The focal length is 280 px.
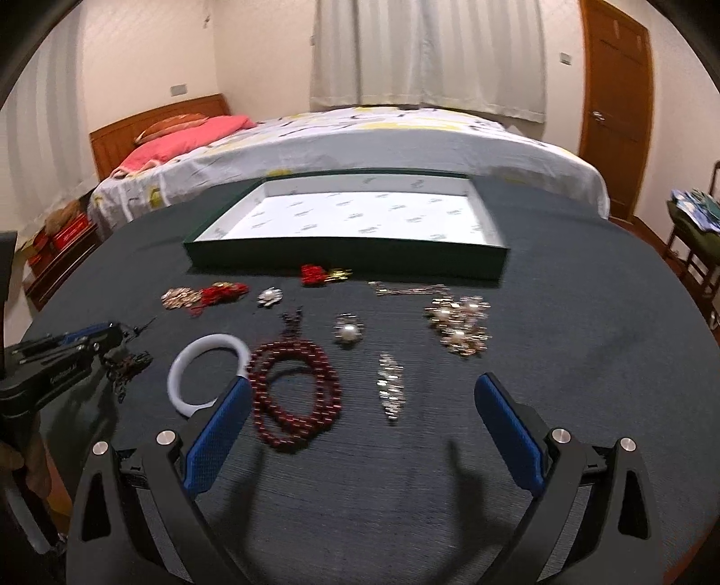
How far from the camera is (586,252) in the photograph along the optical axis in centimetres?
25.6

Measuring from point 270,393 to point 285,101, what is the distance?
226.5 cm

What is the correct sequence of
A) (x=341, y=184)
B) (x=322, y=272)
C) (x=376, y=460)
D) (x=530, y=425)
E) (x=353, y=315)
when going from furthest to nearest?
(x=341, y=184), (x=322, y=272), (x=353, y=315), (x=376, y=460), (x=530, y=425)

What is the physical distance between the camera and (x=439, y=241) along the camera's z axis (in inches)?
8.17

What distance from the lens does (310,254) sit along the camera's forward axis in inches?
9.28

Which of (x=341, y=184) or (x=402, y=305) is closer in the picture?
(x=402, y=305)

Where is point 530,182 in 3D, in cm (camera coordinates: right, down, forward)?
(38.0, -27.4, 50.2)

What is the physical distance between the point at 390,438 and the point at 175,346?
0.183m

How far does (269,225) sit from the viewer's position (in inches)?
13.06

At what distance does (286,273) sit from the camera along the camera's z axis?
249 mm

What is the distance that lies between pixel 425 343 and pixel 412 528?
118mm

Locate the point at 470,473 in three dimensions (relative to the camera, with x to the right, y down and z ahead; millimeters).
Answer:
(54, 87, 114)

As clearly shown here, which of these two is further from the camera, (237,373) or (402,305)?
(402,305)

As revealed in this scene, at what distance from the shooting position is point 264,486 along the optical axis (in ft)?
0.373

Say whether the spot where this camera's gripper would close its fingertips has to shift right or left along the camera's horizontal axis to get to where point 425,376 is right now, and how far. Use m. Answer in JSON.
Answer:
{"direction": "right", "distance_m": 0.037}

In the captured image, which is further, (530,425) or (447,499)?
(447,499)

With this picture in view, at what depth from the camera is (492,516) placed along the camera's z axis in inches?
3.68

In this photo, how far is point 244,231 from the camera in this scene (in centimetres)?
32.5

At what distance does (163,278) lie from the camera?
0.266 meters

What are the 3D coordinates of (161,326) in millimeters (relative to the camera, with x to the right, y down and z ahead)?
(-189, 23, 207)

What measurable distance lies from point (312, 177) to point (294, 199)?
45mm

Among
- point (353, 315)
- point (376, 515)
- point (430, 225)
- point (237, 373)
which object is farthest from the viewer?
point (430, 225)

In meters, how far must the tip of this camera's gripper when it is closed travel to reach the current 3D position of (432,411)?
0.047

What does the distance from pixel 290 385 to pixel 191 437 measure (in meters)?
0.097

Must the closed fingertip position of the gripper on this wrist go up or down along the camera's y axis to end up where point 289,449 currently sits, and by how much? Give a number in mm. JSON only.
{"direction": "down", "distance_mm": 43}

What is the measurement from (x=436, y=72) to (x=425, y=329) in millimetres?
1931

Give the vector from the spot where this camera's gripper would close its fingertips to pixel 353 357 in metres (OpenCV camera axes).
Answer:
(-0.008, -0.001, 0.047)
